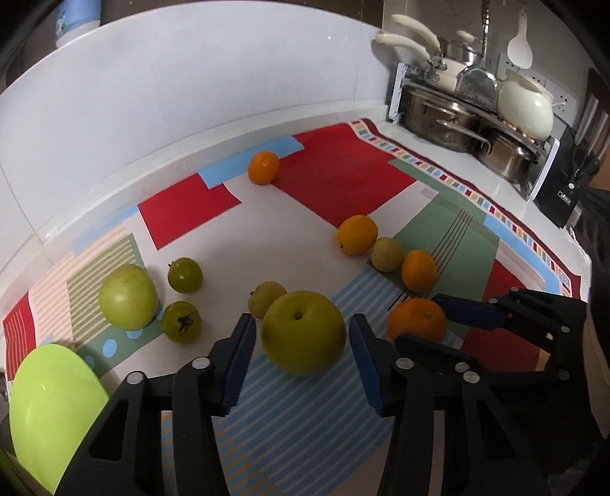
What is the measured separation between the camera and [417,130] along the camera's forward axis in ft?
1.45

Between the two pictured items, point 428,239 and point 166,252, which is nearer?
point 166,252

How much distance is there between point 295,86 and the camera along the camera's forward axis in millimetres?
301

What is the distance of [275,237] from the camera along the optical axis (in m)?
0.22

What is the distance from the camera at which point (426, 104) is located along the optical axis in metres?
0.37

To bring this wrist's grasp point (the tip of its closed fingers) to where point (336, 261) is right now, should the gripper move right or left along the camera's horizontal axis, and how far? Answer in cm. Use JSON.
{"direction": "right", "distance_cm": 3.0}

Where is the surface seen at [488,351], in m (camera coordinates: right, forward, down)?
(0.161, 0.143, 0.079)

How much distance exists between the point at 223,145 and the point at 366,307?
0.27 metres

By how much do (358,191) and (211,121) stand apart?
0.21m

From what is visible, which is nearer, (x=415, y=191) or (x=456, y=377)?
(x=456, y=377)

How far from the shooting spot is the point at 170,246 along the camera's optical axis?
0.21m

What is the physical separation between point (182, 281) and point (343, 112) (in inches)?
16.44

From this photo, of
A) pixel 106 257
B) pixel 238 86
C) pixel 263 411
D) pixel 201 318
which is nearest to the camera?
pixel 263 411

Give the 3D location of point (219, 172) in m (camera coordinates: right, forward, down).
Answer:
(-0.106, 0.271, -0.110)

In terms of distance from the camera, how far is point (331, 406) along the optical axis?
126 mm

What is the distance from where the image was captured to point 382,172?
30.7cm

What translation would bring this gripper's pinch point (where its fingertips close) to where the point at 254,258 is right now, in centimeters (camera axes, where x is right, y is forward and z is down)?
(-4.1, 7.1, -3.6)

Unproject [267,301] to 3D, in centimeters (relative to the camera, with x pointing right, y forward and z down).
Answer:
(-2.3, 15.1, 2.8)

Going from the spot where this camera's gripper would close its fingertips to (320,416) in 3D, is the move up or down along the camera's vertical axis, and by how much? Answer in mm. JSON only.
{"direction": "down", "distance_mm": 63}

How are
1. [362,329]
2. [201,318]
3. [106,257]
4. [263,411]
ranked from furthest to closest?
[106,257]
[201,318]
[263,411]
[362,329]

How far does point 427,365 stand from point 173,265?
186mm

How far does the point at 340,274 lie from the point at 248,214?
116mm

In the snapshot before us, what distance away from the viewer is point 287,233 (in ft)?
0.73

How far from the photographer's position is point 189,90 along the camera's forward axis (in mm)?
205

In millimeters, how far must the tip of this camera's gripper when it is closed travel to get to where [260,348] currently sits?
44

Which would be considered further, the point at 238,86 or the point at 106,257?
the point at 238,86

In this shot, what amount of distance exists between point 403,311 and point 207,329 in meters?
0.14
